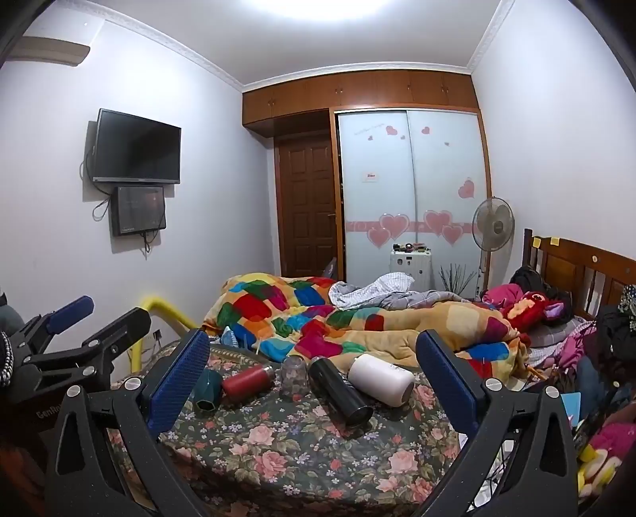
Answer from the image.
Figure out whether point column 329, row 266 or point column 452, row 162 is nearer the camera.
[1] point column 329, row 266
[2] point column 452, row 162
2
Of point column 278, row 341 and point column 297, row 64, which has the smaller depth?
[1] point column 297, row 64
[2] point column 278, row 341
2
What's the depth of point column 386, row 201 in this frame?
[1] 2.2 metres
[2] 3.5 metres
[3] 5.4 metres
1
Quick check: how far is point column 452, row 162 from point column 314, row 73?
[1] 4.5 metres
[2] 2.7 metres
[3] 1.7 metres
3
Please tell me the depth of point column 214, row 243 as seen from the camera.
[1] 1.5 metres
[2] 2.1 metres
2
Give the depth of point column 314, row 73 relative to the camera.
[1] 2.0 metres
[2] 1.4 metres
1
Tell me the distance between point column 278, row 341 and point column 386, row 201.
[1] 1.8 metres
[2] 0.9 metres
1
